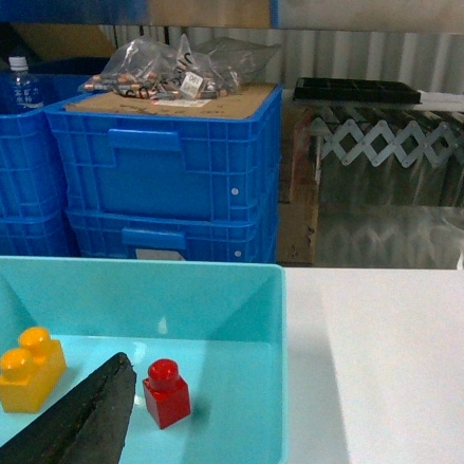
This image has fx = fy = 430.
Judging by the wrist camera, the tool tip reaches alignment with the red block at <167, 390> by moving down.
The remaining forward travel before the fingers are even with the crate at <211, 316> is 0.299 m.
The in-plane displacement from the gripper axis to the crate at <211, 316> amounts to 0.076 m to the left and 0.223 m down.
